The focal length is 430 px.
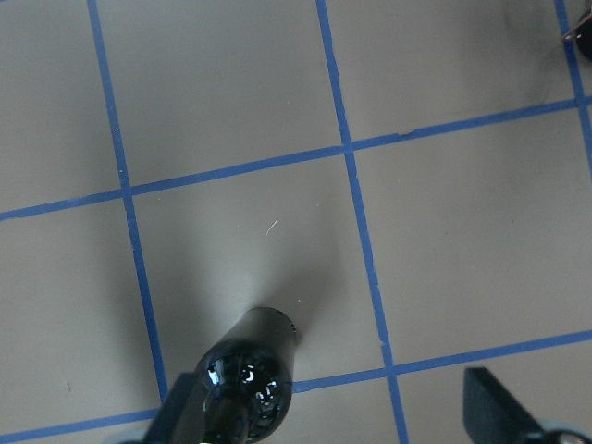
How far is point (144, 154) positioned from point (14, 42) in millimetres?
193

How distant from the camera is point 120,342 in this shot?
45.9cm

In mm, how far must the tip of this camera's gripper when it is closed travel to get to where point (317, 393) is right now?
315

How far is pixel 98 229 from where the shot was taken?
460 mm

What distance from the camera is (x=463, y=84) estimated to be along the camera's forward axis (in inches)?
17.47

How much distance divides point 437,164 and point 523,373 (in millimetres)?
234

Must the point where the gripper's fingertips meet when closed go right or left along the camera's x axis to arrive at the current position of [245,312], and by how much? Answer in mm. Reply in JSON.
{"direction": "left", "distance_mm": 70}

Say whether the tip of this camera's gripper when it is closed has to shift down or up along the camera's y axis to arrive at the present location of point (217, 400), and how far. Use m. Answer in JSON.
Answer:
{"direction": "down", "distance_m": 0.052}

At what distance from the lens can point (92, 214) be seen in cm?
46.1

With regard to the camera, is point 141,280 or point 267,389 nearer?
point 267,389

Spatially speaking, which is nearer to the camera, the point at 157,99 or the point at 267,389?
the point at 267,389

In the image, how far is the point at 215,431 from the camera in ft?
0.756

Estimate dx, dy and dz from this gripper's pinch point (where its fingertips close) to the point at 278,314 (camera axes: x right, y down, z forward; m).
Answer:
(-0.034, 0.037, 0.272)

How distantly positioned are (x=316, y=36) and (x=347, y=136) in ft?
0.363

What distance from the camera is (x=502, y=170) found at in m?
0.442

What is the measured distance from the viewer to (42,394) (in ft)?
1.518

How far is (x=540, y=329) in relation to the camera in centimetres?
44.0

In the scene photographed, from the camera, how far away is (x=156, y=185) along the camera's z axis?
0.458 m

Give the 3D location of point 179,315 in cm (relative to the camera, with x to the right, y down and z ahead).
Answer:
(-13.0, 10.3, 45.6)

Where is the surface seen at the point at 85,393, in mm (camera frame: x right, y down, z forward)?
(-234, 189, 461)

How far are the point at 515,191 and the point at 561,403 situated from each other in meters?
0.225

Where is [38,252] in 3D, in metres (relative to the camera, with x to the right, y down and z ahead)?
(-0.286, 0.036, 0.463)

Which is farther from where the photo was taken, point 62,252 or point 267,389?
point 62,252

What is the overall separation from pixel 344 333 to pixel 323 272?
6.8cm

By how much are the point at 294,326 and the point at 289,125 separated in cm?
21.2
